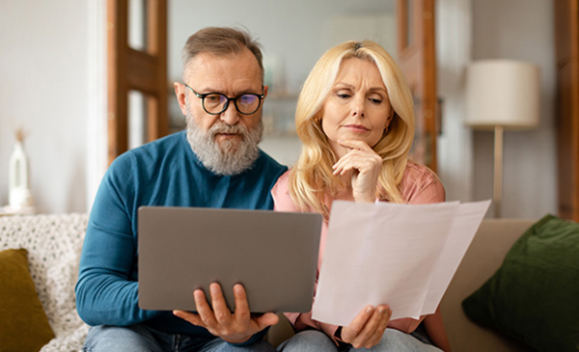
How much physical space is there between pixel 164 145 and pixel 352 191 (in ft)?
1.72

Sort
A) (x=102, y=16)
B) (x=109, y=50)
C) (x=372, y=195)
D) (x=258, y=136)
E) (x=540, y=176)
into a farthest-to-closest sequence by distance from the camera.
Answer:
(x=540, y=176) > (x=102, y=16) > (x=109, y=50) > (x=258, y=136) > (x=372, y=195)

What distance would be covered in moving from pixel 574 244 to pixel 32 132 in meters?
3.02

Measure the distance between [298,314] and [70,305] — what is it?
29.4 inches

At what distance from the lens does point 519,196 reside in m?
3.77

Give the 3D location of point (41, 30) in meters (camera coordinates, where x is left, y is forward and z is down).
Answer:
(1.56, 3.18, -0.91)

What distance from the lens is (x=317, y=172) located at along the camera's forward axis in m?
1.31

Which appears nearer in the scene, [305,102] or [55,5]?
[305,102]

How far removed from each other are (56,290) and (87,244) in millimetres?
416

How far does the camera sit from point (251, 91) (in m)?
1.30

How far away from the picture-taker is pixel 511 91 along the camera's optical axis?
3180 millimetres

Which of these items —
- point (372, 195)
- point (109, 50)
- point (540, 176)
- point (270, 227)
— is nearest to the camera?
point (270, 227)

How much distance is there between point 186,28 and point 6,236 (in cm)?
382

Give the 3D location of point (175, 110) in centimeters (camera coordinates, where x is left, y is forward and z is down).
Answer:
(113, 499, -65)

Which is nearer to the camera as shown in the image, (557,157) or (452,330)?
(452,330)

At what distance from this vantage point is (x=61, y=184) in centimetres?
321

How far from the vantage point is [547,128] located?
12.1ft

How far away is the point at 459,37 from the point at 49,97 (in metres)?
2.73

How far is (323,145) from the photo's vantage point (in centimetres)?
135

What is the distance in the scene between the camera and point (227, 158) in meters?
1.29

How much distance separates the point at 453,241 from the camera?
93 cm

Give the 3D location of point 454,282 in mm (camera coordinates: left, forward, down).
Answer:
(-517, 1594, 334)

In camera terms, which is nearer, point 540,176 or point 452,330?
point 452,330
